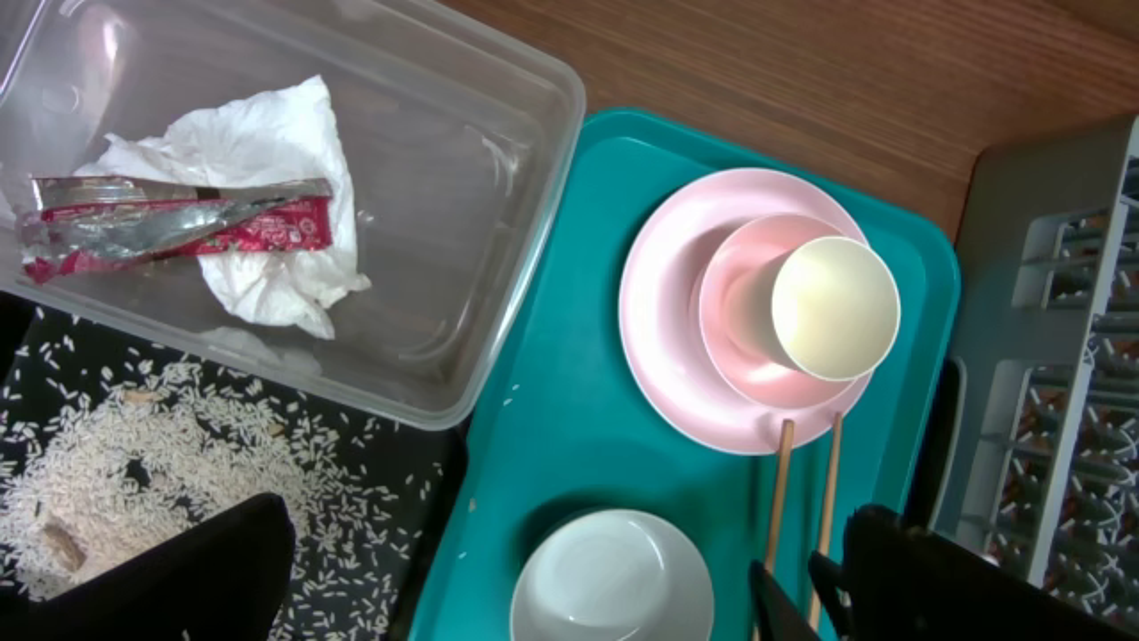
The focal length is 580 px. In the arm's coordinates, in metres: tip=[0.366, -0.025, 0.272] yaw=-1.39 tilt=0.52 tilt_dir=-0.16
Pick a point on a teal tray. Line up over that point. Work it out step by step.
Teal tray: pixel (575, 447)
Where the gripper would land: (489, 388)
Error right in the picture ≈ 0.056 m
Error up in the picture ≈ -0.039 m
Picture right, in the arm's axes = (cos(yaw), sin(yaw)) = (cos(-1.39), sin(-1.39)) = (0.180, -0.984)
Picture up, in the arm's axes = (-sin(yaw), cos(yaw)) = (0.984, 0.180)
Move = error right * picture right + error up * picture up = 0.056 * (0.180, -0.984) + (-0.039) * (0.984, 0.180) = (-0.028, -0.062) m
Goal = tip + move = (0.366, -0.025) + (-0.028, -0.062) = (0.338, -0.087) m
Distance to move = sqrt((-0.028)^2 + (-0.062)^2) = 0.068 m
Already lined up (within 0.02 m)? 0.068 >= 0.02, so no
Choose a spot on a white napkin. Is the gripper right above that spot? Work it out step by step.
White napkin: pixel (262, 141)
Where the gripper would land: (489, 388)
Error right in the picture ≈ -0.128 m
Error up in the picture ≈ 0.139 m
Picture right, in the arm's axes = (cos(yaw), sin(yaw)) = (cos(-1.39), sin(-1.39)) = (0.180, -0.984)
Picture up, in the arm's axes = (-sin(yaw), cos(yaw)) = (0.984, 0.180)
Move = error right * picture right + error up * picture up = -0.128 * (0.180, -0.984) + 0.139 * (0.984, 0.180) = (0.114, 0.151) m
Goal = tip + move = (0.366, -0.025) + (0.114, 0.151) = (0.480, 0.126) m
Distance to move = sqrt(0.114^2 + 0.151^2) = 0.189 m
Lined up (within 0.02 m)? 0.189 >= 0.02, so no
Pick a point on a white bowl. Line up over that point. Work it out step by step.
White bowl: pixel (614, 581)
Where the gripper would land: (489, 388)
Error right in the picture ≈ 0.082 m
Error up in the picture ≈ -0.126 m
Picture right, in the arm's axes = (cos(yaw), sin(yaw)) = (cos(-1.39), sin(-1.39)) = (0.180, -0.984)
Picture up, in the arm's axes = (-sin(yaw), cos(yaw)) = (0.984, 0.180)
Move = error right * picture right + error up * picture up = 0.082 * (0.180, -0.984) + (-0.126) * (0.984, 0.180) = (-0.109, -0.103) m
Goal = tip + move = (0.366, -0.025) + (-0.109, -0.103) = (0.257, -0.128) m
Distance to move = sqrt((-0.109)^2 + (-0.103)^2) = 0.150 m
Already lined up (within 0.02 m)? 0.150 >= 0.02, so no
